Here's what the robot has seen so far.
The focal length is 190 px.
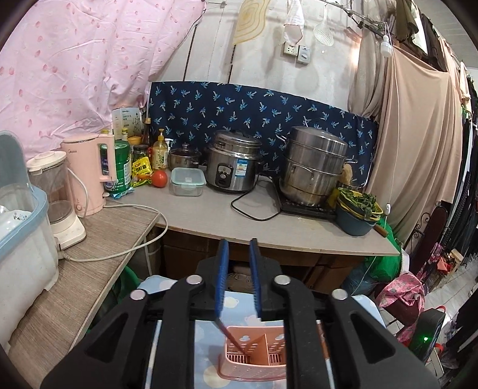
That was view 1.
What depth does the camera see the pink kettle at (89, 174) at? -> The pink kettle at (89, 174) is at a depth of 0.426 metres.
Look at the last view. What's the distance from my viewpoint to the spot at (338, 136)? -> In camera coordinates, the spot at (338, 136) has a depth of 0.989 metres.
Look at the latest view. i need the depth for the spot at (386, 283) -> The spot at (386, 283) lies at roughly 0.727 metres from the camera.
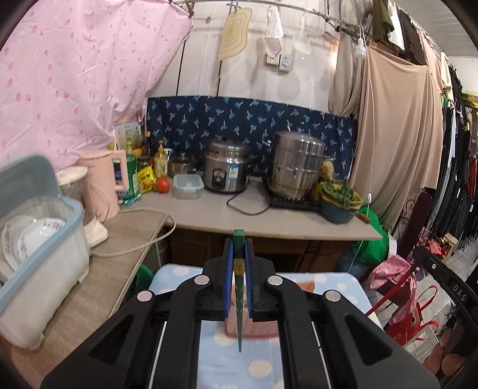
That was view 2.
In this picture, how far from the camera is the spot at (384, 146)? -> The estimated depth of the spot at (384, 146) from the camera is 0.960 metres.
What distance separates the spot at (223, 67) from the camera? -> The spot at (223, 67) lies at roughly 1.046 metres from the camera.
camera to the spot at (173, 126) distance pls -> The distance from the camera to the spot at (173, 126) is 1.115 metres.
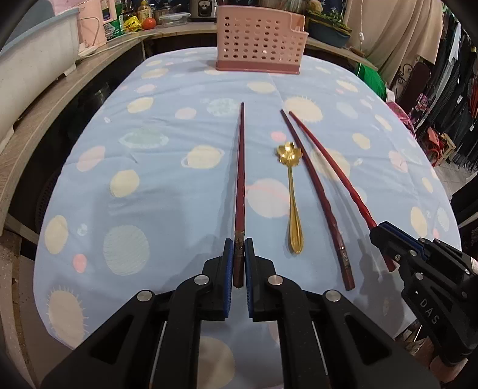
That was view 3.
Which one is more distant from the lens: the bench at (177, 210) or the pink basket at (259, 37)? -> Of the bench at (177, 210) and the pink basket at (259, 37), the camera is farther from the pink basket.
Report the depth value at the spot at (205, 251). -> The spot at (205, 251) lies at roughly 0.142 metres from the camera.
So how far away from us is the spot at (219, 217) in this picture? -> The depth at the spot at (219, 217) is 0.157 metres.
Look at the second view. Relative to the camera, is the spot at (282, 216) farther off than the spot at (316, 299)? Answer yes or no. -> Yes.
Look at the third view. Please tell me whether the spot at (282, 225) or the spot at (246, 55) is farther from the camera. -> Of the spot at (282, 225) and the spot at (246, 55), the camera is farther from the spot at (246, 55).
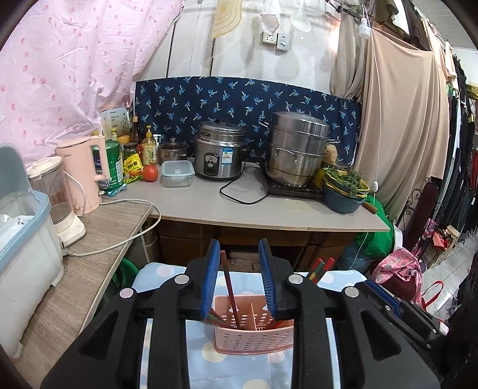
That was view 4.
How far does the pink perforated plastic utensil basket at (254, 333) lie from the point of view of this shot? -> The distance from the camera to the pink perforated plastic utensil basket at (254, 333) is 0.212 metres.
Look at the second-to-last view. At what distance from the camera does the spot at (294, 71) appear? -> The spot at (294, 71) appears at a camera distance of 0.336 metres.
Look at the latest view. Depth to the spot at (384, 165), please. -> By my estimate, the spot at (384, 165) is 0.978 metres from the camera.
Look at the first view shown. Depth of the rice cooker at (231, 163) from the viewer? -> By my estimate, the rice cooker at (231, 163) is 0.789 metres from the camera.
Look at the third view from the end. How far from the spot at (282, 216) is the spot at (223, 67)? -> The segment joining the spot at (223, 67) and the spot at (282, 216) has a length of 1.020 metres.
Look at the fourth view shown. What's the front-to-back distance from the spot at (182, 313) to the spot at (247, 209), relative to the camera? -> Seen from the camera, the spot at (247, 209) lies further off than the spot at (182, 313) by about 0.634 metres.
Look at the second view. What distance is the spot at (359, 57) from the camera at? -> The z-distance from the camera to the spot at (359, 57) is 0.751 metres.
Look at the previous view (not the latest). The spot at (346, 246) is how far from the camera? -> From the lens, the spot at (346, 246) is about 0.148 metres away.
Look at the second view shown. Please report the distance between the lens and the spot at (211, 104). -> Measured from the camera, the spot at (211, 104) is 1.048 metres away.
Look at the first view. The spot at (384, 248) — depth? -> The spot at (384, 248) has a depth from the camera of 0.643 metres.
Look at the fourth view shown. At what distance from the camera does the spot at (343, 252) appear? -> The spot at (343, 252) has a depth from the camera of 0.999 metres.
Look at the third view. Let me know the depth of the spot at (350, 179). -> The photo places the spot at (350, 179) at a depth of 0.192 metres.
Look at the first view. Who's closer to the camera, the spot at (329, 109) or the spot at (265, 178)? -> The spot at (329, 109) and the spot at (265, 178) differ in depth, and the closer of them is the spot at (329, 109).
